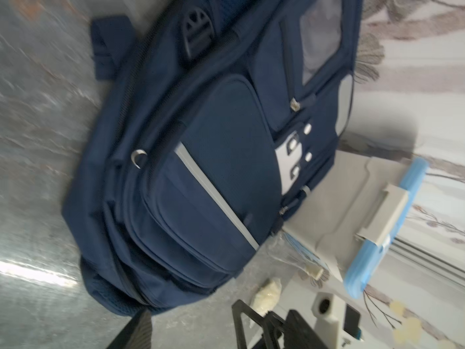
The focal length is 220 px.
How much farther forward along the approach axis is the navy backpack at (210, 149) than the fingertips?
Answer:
5.9 in
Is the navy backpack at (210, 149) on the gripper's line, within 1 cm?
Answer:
no
